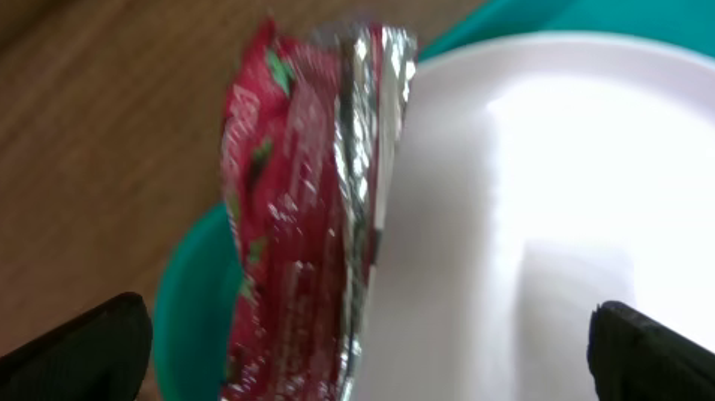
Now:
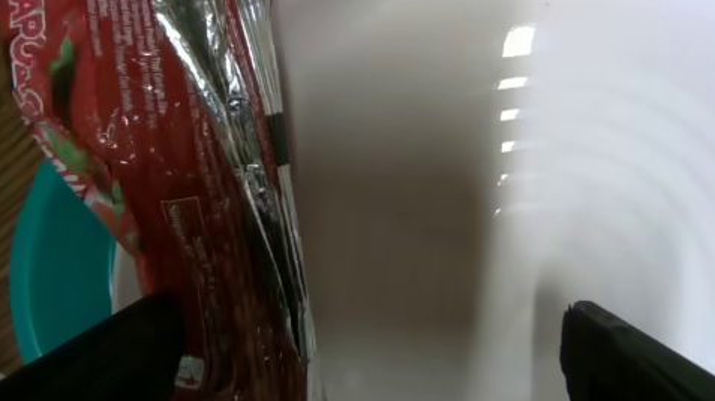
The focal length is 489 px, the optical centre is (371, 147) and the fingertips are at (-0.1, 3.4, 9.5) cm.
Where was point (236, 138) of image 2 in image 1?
[352, 237]
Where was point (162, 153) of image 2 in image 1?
[303, 229]
